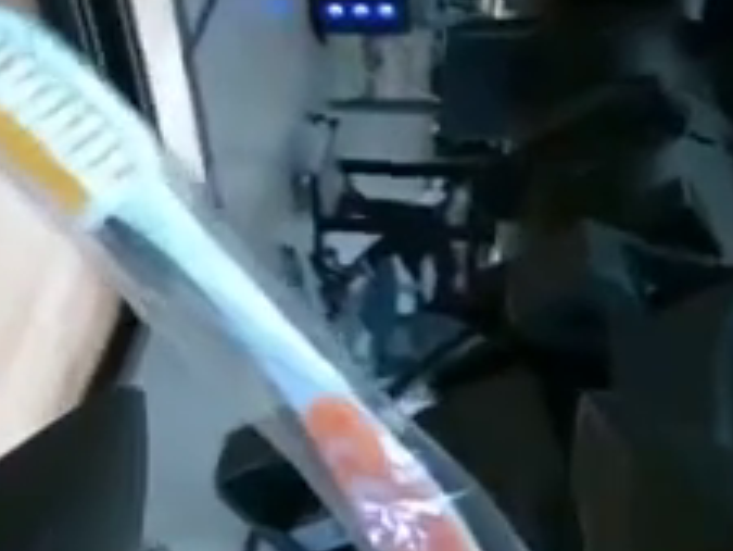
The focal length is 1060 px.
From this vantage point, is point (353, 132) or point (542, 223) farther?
point (353, 132)

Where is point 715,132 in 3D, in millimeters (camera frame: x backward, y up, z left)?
(-239, 32, -75)

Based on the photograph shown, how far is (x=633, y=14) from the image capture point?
11.26 inches

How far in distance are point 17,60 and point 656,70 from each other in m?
0.18

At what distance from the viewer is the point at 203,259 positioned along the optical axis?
0.414ft

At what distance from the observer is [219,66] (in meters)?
3.72

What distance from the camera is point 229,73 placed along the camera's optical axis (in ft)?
12.65

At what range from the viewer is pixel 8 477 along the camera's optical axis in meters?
0.08

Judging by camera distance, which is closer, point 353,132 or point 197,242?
point 197,242

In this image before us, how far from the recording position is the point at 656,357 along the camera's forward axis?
180 mm

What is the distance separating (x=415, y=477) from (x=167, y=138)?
59.8 cm

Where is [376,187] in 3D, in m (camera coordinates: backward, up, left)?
(-5.606, 0.466, -0.039)

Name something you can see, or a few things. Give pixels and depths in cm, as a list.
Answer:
- wrapped toothbrush [232,363]: 13.0 cm

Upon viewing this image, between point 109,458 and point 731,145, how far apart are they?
0.618 ft

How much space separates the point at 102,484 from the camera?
0.281 feet

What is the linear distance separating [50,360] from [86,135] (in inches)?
19.22

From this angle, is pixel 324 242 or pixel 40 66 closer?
pixel 40 66

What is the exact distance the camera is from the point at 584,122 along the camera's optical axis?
246 millimetres
